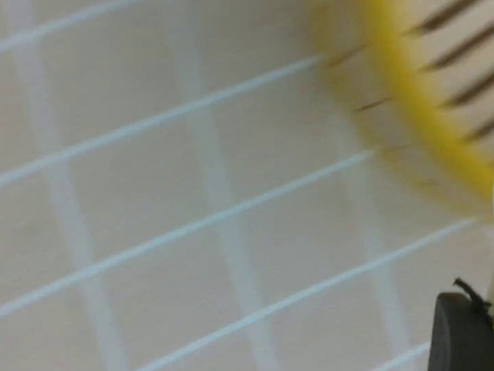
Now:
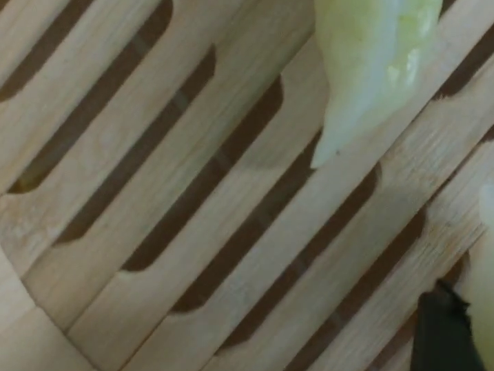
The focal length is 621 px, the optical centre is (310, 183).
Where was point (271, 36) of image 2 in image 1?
out of view
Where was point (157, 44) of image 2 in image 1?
out of view
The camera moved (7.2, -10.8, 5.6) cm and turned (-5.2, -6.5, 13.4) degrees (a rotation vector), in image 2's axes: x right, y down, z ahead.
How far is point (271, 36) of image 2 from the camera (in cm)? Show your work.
In image 1: out of view, so can't triangulate
Estimated depth ≈ 13.3 cm
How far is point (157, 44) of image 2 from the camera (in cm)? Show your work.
In image 1: out of view, so can't triangulate
Estimated depth ≈ 13.1 cm
